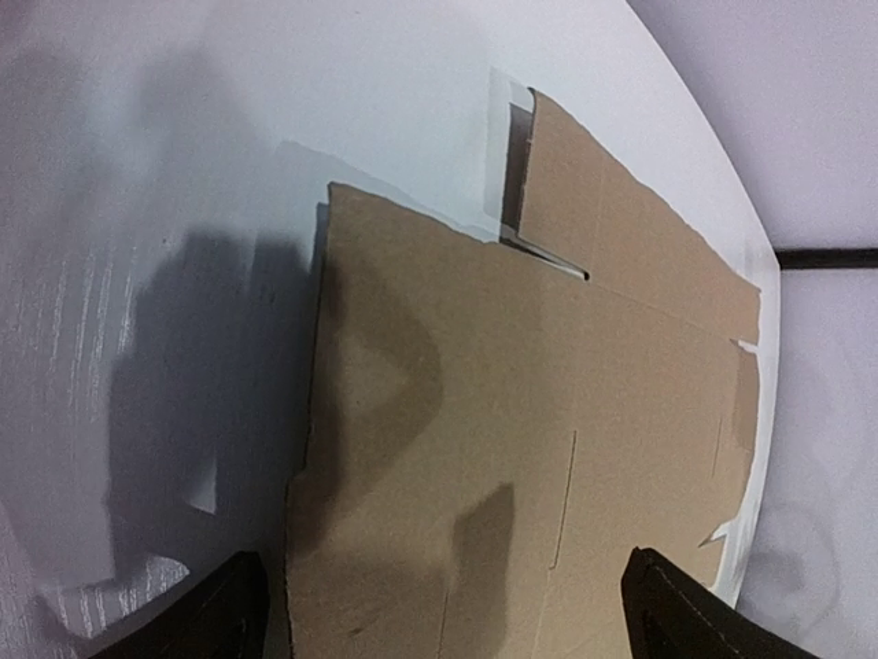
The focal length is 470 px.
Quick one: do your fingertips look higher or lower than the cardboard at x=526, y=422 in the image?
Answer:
Lower.
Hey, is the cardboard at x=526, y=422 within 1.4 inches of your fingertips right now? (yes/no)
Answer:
No.
